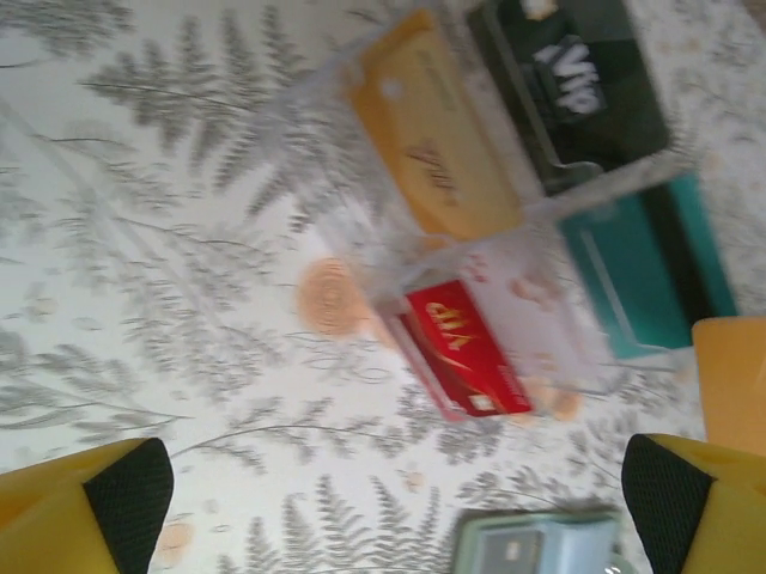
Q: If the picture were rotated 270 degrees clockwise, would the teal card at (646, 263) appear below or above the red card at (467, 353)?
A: Above.
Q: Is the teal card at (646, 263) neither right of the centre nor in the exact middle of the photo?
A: No.
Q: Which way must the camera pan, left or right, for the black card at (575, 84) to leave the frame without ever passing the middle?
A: Left.
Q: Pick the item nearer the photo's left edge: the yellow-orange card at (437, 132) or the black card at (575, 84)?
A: The yellow-orange card.
